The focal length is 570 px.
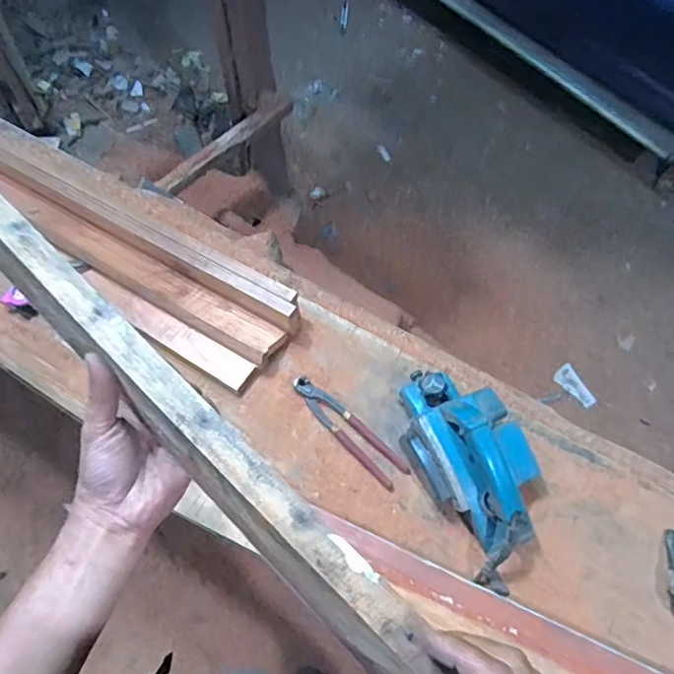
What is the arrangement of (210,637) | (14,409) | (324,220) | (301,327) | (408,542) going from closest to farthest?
1. (408,542)
2. (301,327)
3. (210,637)
4. (14,409)
5. (324,220)

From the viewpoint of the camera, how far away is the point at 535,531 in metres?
0.807

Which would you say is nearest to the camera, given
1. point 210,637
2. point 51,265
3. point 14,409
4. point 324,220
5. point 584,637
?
point 51,265

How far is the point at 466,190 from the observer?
7.450 feet

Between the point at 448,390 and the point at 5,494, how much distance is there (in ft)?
3.933

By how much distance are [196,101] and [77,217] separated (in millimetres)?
1494

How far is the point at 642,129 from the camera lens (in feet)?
6.746

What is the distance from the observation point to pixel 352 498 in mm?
844

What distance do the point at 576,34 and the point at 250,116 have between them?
1.527 m

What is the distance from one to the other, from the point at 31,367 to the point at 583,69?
227.1 centimetres

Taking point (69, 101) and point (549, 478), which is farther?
point (69, 101)

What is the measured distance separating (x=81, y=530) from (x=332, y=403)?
51.9 centimetres

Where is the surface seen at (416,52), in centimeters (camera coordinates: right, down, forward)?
(36.5, -131.0, 260.3)

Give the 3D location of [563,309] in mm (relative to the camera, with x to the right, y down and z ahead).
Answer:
(805, -96, 2011)

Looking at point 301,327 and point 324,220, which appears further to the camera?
point 324,220

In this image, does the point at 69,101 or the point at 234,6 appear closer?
the point at 234,6

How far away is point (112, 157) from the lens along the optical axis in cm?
186.0

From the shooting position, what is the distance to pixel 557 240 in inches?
85.35

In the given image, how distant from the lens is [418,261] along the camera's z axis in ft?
6.940

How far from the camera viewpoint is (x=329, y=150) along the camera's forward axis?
2.302 meters

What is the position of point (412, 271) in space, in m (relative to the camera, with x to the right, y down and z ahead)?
(0.279, -0.243, 2.095)

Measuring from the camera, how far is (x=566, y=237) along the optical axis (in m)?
2.169

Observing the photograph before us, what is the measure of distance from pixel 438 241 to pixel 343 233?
36.8 cm
